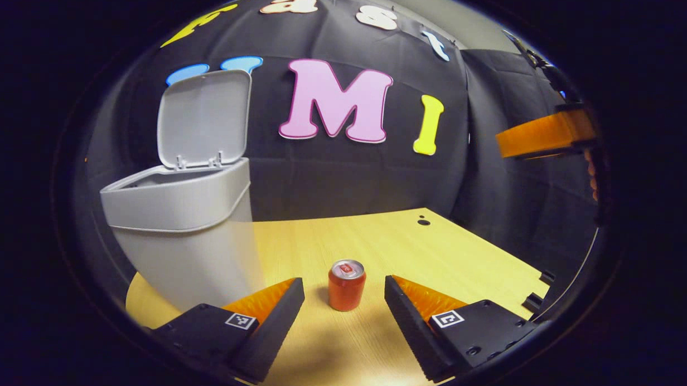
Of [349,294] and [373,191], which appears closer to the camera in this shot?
[349,294]

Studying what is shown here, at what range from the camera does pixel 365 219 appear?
27.40 inches

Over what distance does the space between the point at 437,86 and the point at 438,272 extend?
824 mm

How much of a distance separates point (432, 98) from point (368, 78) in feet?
1.04

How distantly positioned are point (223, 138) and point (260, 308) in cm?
30.5

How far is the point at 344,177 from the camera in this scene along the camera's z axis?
628 millimetres

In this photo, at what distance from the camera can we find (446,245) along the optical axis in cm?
50.5

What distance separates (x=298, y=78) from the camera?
0.42 m

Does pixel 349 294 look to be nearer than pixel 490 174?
Yes

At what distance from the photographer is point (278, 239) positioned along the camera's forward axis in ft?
1.69

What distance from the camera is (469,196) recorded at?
78.7 centimetres

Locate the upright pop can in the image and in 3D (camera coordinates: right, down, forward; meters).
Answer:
[347,284], at (0.005, 0.149, 0.224)

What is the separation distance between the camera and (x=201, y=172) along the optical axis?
0.827 ft

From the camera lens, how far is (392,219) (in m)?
0.70

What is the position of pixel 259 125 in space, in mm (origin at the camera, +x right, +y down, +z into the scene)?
(-245, -228, 448)

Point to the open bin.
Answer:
(182,215)

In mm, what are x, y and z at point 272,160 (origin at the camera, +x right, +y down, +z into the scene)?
(-219, -114, 512)

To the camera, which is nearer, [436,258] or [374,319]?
[374,319]

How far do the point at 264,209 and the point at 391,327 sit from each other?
21.62 inches
